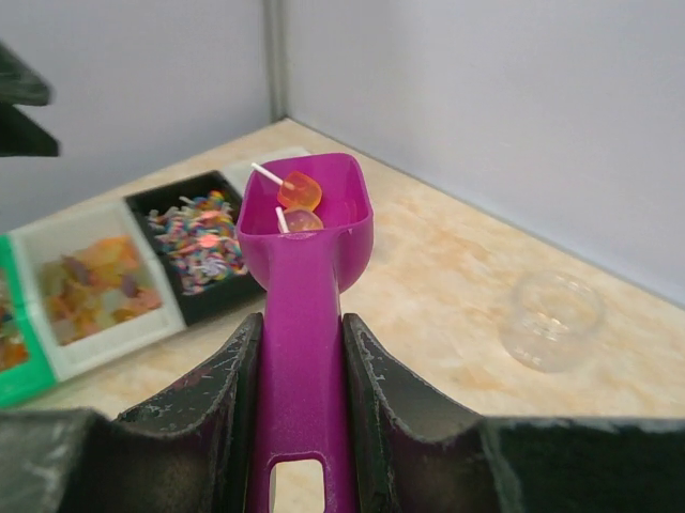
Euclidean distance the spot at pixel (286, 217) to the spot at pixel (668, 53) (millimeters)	460
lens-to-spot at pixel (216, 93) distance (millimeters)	802
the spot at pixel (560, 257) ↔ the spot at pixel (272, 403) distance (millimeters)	579
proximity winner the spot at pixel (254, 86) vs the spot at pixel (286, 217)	spot at pixel (286, 217)
